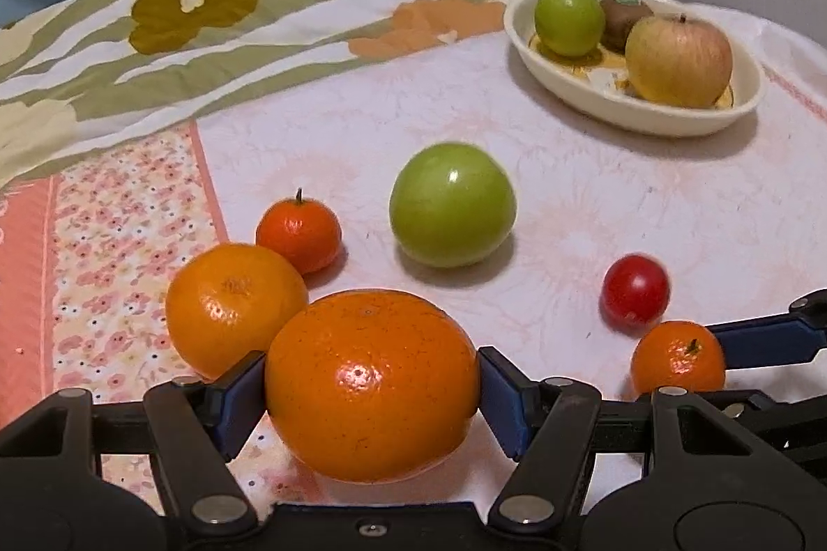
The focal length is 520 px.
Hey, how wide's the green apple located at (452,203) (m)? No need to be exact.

0.05 metres

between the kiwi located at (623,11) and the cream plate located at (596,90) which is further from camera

the kiwi

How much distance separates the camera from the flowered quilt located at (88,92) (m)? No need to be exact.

0.70 metres

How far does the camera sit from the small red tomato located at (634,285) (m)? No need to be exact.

0.20 metres

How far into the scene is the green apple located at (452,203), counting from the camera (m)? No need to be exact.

0.21 metres

